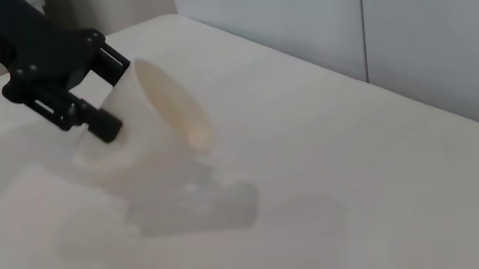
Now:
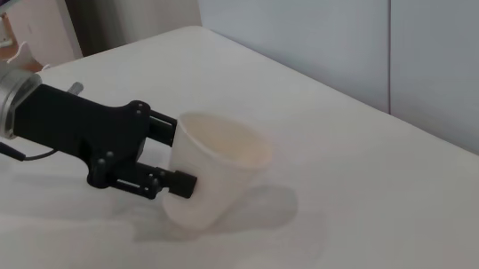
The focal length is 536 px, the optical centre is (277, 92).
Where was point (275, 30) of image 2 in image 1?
[250, 10]
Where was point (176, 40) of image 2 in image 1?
[152, 29]
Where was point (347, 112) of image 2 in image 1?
[326, 84]
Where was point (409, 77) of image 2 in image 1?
[383, 44]
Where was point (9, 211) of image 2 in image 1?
out of view
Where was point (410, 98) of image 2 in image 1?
[385, 64]
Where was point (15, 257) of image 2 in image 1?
[2, 248]
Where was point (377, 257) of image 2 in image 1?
[360, 217]
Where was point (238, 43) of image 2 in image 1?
[214, 27]
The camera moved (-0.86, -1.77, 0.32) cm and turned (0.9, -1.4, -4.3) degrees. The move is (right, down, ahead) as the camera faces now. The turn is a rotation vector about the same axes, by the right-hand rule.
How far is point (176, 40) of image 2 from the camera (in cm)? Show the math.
In image 1: (152, 29)
Lens distortion: small
With the camera's turn undone = (152, 29) rotated by (-0.9, 1.4, 4.3) degrees = (171, 29)
Disparity in y = 29 − 40 = -11 px
Pixels from centre = 29 − 92 = -63 px
Depth = (focal length × move down − pixels from centre × move ahead) / disparity = (536 × (-1.77) − (-63) × 0.32) / (-11) = (-948.72 − (-20.16)) / (-11) = -928.56 / (-11) = 84.4 cm
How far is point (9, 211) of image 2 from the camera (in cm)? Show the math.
In image 1: out of view, so can't triangulate
Depth ≈ 49.9 cm
